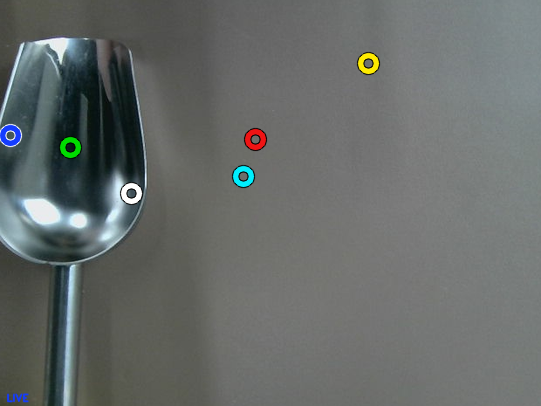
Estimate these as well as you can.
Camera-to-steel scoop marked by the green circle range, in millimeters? 262
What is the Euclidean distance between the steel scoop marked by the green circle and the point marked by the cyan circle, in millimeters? 114
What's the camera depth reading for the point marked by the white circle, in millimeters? 261
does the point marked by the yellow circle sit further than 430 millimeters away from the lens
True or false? false
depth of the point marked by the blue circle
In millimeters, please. 252
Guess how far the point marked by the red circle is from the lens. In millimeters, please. 287
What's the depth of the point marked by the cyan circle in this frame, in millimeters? 289
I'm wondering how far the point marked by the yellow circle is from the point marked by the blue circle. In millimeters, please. 240
